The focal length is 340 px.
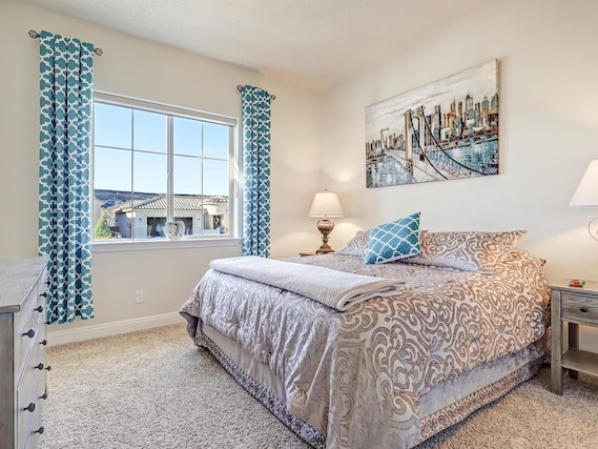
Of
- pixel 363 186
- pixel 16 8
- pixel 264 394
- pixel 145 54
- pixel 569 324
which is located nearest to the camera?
pixel 264 394

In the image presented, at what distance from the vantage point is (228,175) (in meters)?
3.79

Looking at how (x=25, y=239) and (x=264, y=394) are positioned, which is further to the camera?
(x=25, y=239)

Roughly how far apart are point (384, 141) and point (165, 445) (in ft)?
9.96

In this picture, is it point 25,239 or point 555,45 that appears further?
point 25,239

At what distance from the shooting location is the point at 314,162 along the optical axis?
4312 mm

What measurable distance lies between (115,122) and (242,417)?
9.06 ft

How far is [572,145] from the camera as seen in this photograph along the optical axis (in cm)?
220

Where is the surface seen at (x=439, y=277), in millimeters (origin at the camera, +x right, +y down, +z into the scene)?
(819, 305, 1947)

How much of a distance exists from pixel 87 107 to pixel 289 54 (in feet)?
6.12

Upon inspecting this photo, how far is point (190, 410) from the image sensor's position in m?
1.80

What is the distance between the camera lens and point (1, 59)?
260 cm

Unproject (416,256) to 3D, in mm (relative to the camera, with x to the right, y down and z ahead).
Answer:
(862, 230, 2454)

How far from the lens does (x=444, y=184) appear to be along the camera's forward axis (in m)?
2.95

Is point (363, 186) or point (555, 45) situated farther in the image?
point (363, 186)

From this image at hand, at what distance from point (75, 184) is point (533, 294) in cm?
334

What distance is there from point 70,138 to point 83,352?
1657 millimetres

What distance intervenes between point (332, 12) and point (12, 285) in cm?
273

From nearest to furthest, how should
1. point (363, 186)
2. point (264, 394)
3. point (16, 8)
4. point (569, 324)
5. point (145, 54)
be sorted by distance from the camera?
point (264, 394) → point (569, 324) → point (16, 8) → point (145, 54) → point (363, 186)

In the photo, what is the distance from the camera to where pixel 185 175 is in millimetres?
3535

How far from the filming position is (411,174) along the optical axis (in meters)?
3.20

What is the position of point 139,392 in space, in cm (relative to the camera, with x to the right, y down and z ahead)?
(-92, 97, 201)

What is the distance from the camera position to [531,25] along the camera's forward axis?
2.37m
